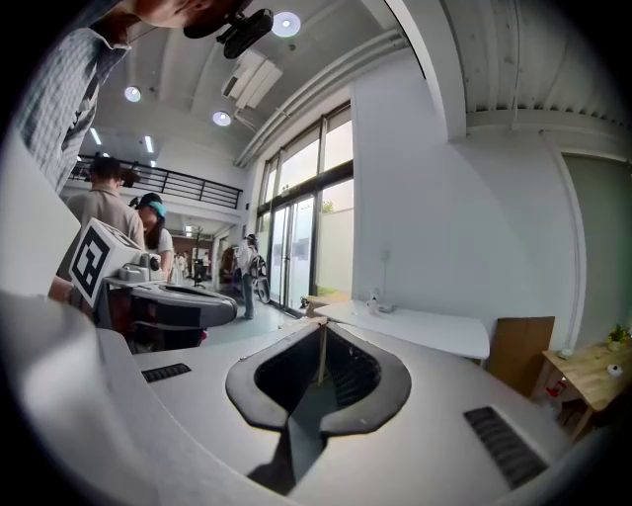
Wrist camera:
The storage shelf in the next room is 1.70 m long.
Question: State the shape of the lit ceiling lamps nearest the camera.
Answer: Round

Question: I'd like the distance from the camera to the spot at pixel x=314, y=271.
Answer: 8 feet

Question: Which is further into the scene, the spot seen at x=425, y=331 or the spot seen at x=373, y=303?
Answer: The spot seen at x=373, y=303

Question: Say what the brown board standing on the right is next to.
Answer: The brown board is next to a wooden table.

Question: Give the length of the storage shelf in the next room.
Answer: The storage shelf in the next room is 1.70 m long.

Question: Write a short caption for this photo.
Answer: People in a bright, high-ceilinged workspace

